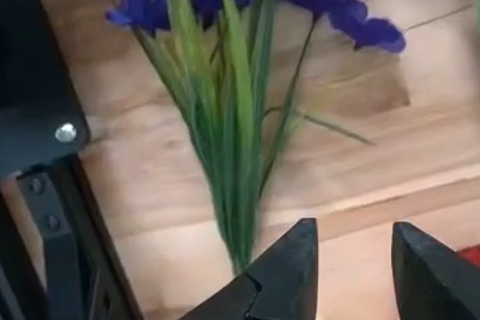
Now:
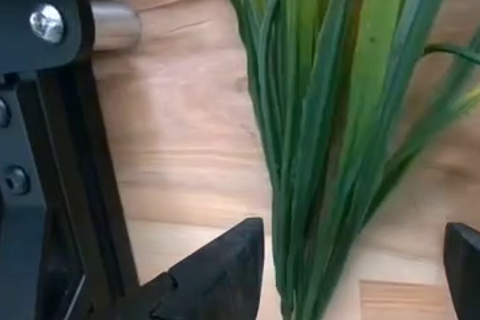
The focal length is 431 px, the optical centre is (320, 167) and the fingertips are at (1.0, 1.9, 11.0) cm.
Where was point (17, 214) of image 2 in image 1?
[55, 241]
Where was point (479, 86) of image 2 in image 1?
[289, 123]
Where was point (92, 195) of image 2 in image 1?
[91, 225]
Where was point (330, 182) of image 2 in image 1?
[240, 182]
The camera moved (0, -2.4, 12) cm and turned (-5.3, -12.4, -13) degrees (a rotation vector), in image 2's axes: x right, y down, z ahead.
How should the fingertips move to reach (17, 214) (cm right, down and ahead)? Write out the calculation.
Match in image 1: (55, 241)
Lens distortion: small
With the camera's turn undone = (55, 241) rotated by (5.3, 12.4, 13) degrees = (166, 150)
Shift in x = 166 − 17 = 149 px
Pixels from centre = 166 − 320 = -154 px
Depth = (focal length × move right − pixels from centre × move ahead) ÷ shift = (431 × 0 − (-154) × 12) ÷ 149 = (0 − (-1848)) ÷ 149 = 1848 ÷ 149 = 12.4 cm
Right of the camera = (x − centre x) × depth ÷ focal length = (17 − 320) × 12.4 ÷ 431 = -8.7 cm
Down from the camera = (y − centre y) × depth ÷ focal length = (214 − 167) × 12.4 ÷ 431 = 1.4 cm
From the fingertips = (right, down, depth) − fingertips = (-8.7, 1.4, 12.4) − (1.0, 1.9, 11.0) = (-9.7, -0.5, 1.4) cm
Between the fingers? no
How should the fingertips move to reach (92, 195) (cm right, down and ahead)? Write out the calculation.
Match in image 1: (91, 225)
Lens distortion: small
With the camera's turn undone = (91, 225) rotated by (5.3, 12.4, 13) degrees = (198, 144)
Shift in x = 198 − 92 = 106 px
Pixels from centre = 198 − 320 = -122 px
Depth = (focal length × move right − pixels from centre × move ahead) ÷ shift = (431 × 0 − (-122) × 12) ÷ 106 = (0 − (-1464)) ÷ 106 = 1464 ÷ 106 = 13.8 cm
Right of the camera = (x − centre x) × depth ÷ focal length = (92 − 320) × 13.8 ÷ 431 = -7.3 cm
Down from the camera = (y − centre y) × depth ÷ focal length = (195 − 167) × 13.8 ÷ 431 = 0.9 cm
From the fingertips = (right, down, depth) − fingertips = (-7.3, 0.9, 13.8) − (1.0, 1.9, 11.0) = (-8.3, -1.0, 2.8) cm
Between the fingers? no
